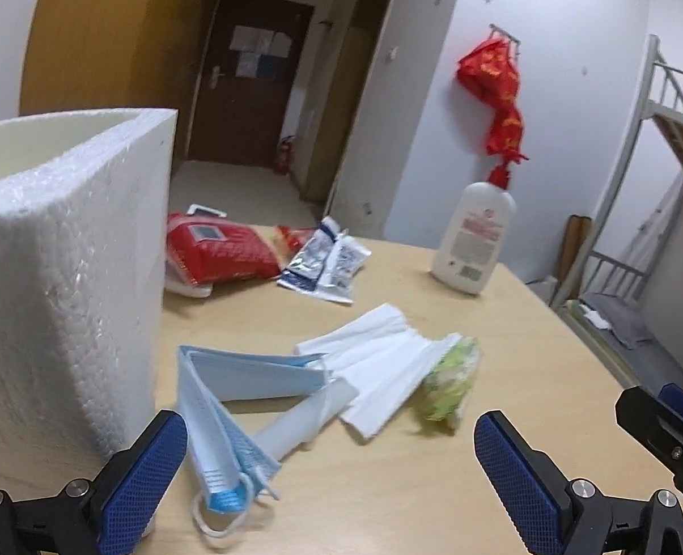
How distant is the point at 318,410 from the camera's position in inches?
7.78

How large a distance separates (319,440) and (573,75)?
230.4cm

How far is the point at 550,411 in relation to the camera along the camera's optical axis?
0.28 m

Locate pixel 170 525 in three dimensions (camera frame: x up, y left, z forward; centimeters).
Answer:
(-12.1, 8.5, 12.5)

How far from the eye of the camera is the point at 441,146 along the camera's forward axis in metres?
1.54

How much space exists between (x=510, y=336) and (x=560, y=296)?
128.1 cm

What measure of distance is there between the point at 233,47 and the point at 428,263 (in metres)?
3.82

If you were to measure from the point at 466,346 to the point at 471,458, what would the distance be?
0.09 m

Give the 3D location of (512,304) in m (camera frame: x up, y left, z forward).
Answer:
(-0.035, -0.256, 0.478)

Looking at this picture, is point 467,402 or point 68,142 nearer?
point 68,142

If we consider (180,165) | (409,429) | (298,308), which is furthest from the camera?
(180,165)

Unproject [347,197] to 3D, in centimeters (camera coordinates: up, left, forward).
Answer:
(51.3, -3.8, 220.1)

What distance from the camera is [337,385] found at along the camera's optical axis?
224mm

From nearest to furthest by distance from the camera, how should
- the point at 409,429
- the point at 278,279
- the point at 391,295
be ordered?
the point at 409,429, the point at 278,279, the point at 391,295

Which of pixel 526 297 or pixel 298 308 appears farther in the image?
pixel 526 297

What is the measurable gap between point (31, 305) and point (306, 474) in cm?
17.5

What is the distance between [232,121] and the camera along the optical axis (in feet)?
11.57

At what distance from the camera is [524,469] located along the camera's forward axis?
7.2 centimetres

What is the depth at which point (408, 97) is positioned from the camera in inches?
61.73

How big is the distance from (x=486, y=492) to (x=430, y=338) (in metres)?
0.17

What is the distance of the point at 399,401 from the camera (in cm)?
22.5

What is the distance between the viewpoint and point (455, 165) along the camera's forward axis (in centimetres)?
161.3

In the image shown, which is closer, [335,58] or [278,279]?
[278,279]
